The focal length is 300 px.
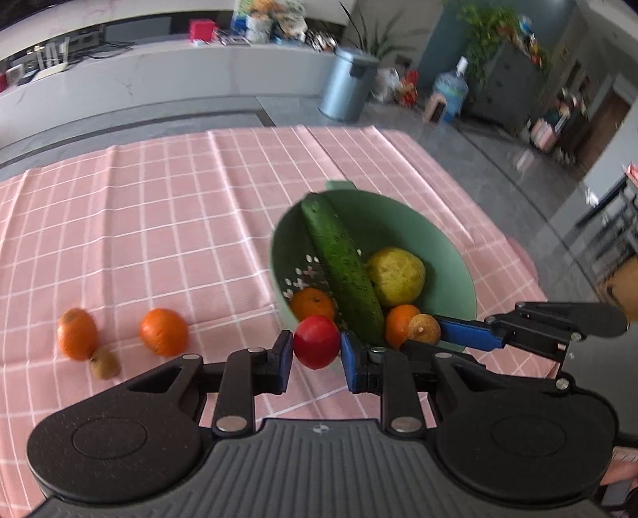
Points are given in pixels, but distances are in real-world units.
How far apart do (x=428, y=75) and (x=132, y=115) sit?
2.250m

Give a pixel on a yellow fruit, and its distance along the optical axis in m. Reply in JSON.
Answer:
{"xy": [394, 274], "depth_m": 0.279}

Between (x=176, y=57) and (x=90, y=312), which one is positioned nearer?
(x=90, y=312)

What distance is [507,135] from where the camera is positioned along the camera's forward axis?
2.651m

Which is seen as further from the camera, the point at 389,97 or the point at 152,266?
the point at 389,97

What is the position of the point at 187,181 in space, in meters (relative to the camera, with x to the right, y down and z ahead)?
(-0.179, -0.114, 0.360)

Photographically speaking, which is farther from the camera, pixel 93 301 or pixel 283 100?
pixel 283 100

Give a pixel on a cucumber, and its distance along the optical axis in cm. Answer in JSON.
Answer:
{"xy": [342, 267], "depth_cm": 26.0}

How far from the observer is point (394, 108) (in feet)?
6.150

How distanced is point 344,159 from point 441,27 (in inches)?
89.76

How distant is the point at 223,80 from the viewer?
129.7cm

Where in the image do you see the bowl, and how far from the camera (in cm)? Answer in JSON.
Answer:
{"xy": [458, 262], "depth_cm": 28.4}

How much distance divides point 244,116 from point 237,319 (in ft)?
4.311

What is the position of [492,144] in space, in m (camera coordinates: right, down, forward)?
(1.542, -1.107, 2.185)

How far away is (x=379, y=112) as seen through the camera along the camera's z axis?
5.669 feet

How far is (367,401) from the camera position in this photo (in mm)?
253

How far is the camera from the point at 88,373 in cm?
19.2

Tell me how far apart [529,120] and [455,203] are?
139.79 inches

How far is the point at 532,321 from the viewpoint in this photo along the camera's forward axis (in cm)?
14.6

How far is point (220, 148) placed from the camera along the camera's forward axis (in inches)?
16.45

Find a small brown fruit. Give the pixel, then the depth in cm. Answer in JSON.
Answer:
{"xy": [104, 362], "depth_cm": 18.7}
